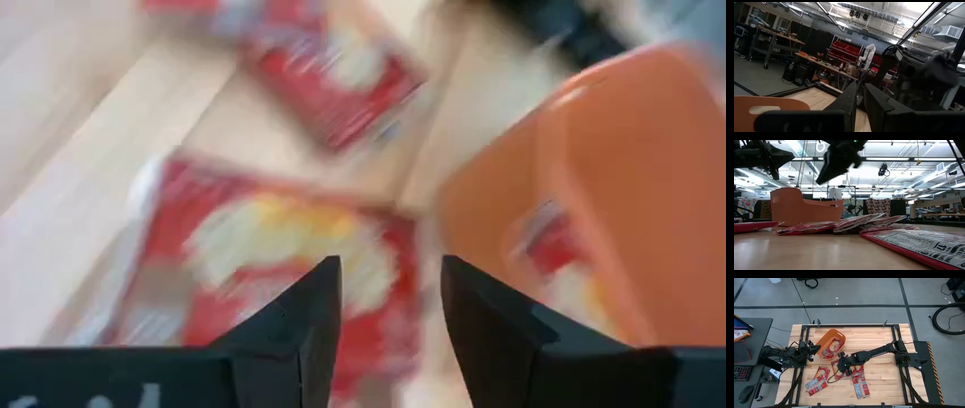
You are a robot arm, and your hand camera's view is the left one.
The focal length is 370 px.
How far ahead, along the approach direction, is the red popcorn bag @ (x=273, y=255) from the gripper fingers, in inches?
3.2in.

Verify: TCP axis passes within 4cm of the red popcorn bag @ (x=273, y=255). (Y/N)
N.

